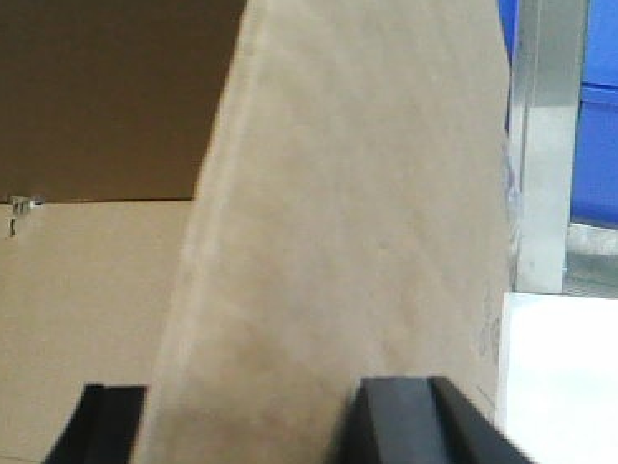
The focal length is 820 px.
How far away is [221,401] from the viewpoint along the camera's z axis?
0.251 feet

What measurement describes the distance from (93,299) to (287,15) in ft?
0.97

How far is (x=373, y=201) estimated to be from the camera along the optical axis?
0.381 ft

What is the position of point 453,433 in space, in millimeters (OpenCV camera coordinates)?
(16, 23, 95)

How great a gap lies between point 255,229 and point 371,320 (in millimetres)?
37

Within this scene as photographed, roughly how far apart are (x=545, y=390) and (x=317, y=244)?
687mm

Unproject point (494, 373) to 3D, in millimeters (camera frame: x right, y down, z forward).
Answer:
(72, 55, 328)

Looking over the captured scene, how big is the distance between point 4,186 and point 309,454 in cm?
30.0

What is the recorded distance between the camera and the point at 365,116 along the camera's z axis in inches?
4.46

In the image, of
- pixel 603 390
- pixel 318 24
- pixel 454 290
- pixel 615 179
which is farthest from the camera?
pixel 615 179

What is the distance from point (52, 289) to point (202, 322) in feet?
1.07

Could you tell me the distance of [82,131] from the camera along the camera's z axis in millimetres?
317

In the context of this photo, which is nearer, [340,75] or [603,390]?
[340,75]

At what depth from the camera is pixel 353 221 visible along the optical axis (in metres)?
0.11

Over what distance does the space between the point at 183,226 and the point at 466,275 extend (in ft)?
0.91

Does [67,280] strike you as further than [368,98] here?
Yes

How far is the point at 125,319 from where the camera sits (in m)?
0.36

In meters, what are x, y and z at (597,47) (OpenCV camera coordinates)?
(0.314, -0.203, 0.922)

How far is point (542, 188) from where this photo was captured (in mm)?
851

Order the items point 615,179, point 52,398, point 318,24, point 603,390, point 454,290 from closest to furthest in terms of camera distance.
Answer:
1. point 318,24
2. point 454,290
3. point 52,398
4. point 603,390
5. point 615,179

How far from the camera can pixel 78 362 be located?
13.27 inches

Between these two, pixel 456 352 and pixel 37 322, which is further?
pixel 37 322

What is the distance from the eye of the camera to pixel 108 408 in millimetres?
98
